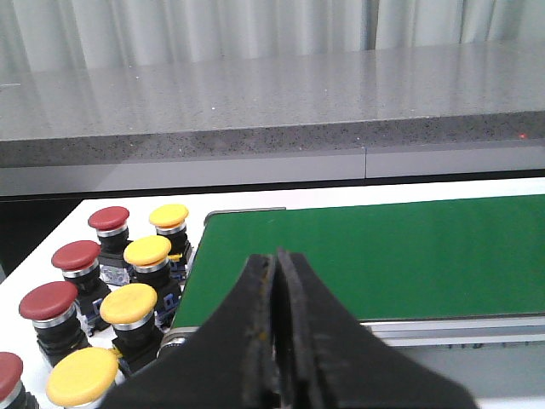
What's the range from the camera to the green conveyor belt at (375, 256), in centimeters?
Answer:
I'd estimate 32.3 cm.
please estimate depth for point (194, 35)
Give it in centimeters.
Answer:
That's 103.3 cm.
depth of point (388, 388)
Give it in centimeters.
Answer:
About 5.4 cm from the camera.
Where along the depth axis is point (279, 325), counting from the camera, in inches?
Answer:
4.2 in from the camera.
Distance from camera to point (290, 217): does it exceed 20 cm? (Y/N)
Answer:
Y
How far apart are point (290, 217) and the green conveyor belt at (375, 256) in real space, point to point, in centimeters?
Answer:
~9.3 cm
